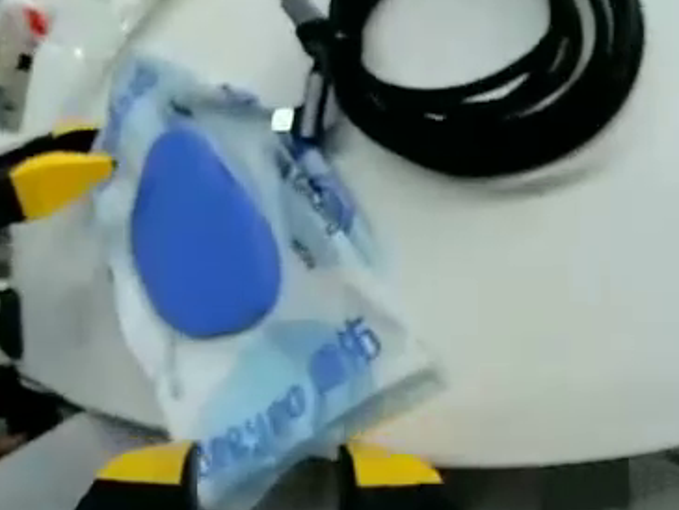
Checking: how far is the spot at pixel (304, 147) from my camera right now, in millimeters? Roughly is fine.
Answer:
129
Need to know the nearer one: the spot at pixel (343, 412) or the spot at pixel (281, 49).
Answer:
spot at pixel (343, 412)
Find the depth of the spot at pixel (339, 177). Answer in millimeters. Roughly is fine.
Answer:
128
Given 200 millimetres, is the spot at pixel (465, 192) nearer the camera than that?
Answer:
yep
